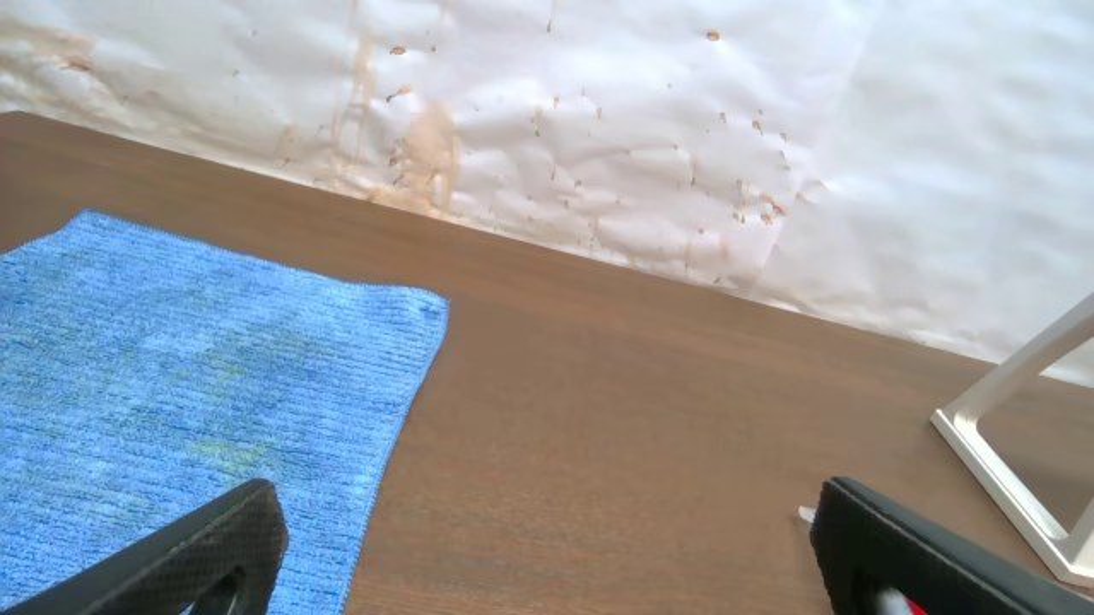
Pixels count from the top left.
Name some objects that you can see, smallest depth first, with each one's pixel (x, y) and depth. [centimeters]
1. blue towel: [147, 374], 31.1 cm
2. white metal stand: [1069, 556], 36.7 cm

